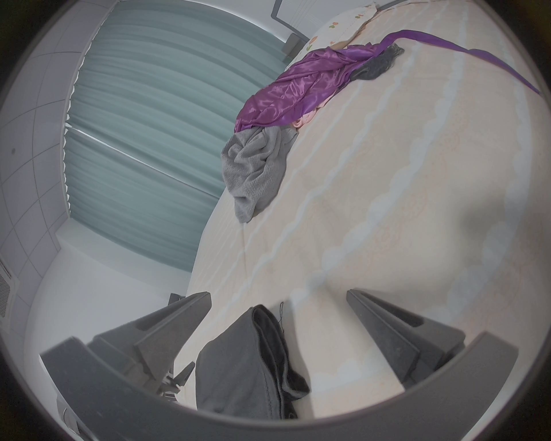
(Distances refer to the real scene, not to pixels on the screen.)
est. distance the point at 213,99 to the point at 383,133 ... 1508 millimetres
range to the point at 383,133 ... 111 millimetres
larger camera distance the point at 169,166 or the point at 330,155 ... the point at 169,166
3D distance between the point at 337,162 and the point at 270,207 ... 138 millimetres
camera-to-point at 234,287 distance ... 255 millimetres
